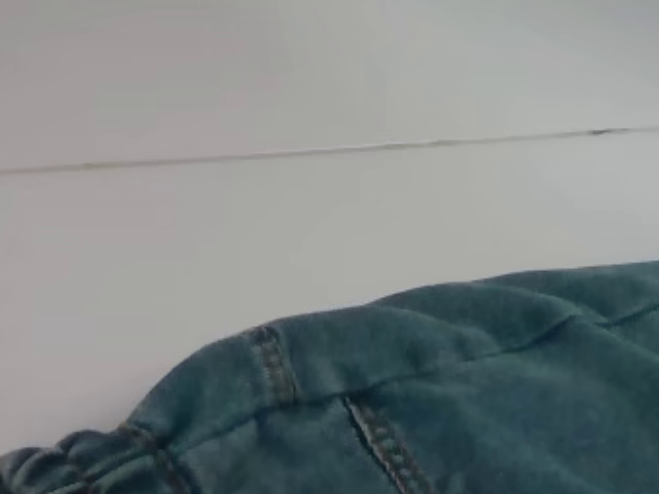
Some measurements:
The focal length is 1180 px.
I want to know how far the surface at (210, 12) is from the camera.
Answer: 26.5 inches
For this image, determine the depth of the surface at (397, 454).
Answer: 13.0 inches
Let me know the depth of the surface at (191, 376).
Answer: 12.5 inches
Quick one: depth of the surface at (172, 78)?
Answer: 22.8 inches
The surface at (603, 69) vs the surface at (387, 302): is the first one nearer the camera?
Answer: no
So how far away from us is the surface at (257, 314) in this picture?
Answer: 16.2 inches
